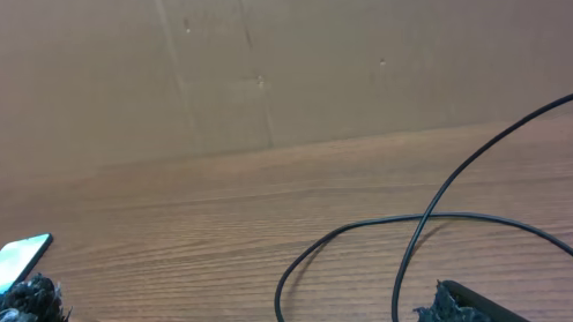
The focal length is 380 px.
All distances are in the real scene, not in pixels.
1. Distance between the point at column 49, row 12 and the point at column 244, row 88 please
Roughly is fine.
0.36 meters.
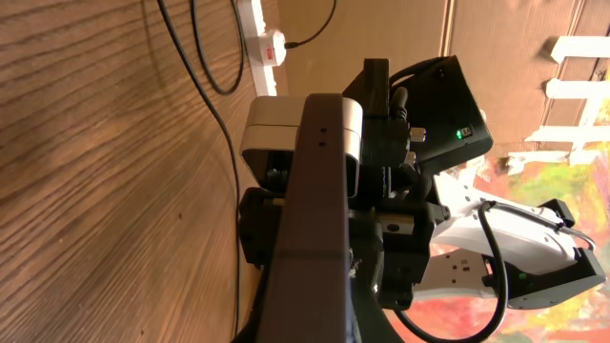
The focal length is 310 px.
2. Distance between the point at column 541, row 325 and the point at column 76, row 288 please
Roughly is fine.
1.49 meters.
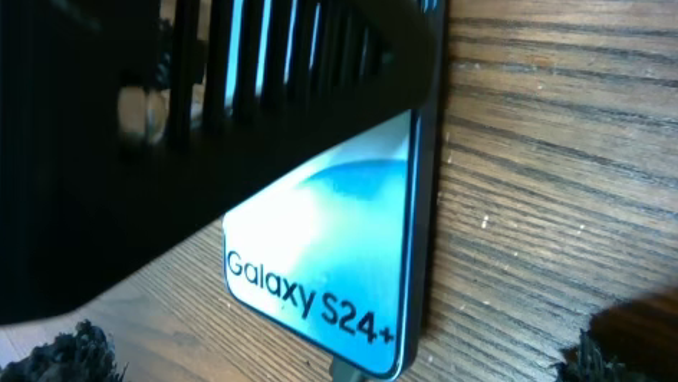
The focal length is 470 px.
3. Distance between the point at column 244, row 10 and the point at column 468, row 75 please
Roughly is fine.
0.06 meters.
